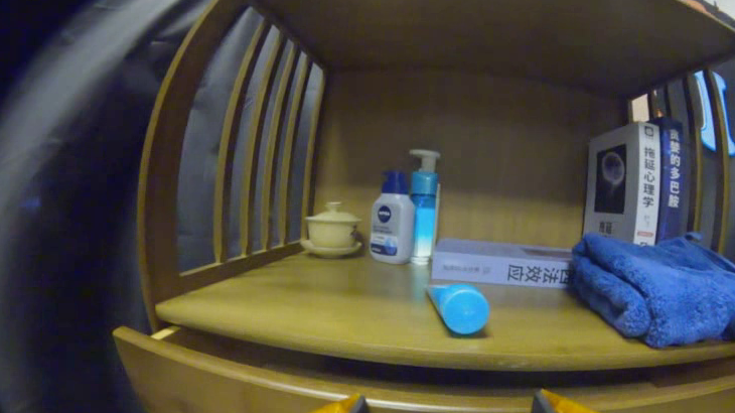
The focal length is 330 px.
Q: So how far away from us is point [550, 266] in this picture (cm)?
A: 32.4 centimeters
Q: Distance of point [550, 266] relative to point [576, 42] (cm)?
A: 35.7 centimeters
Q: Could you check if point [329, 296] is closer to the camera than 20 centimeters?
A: nope
